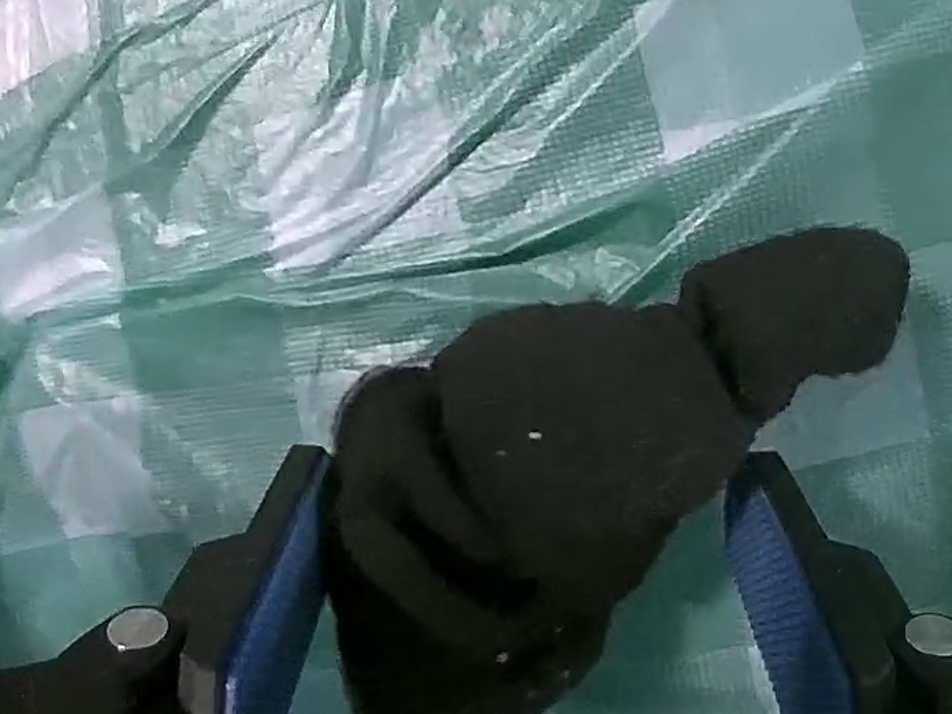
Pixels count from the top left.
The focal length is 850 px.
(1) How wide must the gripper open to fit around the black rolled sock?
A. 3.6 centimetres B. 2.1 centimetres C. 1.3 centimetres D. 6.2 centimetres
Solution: A
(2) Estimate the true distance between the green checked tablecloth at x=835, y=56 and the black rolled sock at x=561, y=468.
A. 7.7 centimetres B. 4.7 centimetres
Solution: A
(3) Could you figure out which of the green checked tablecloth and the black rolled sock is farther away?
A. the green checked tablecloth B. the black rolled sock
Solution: A
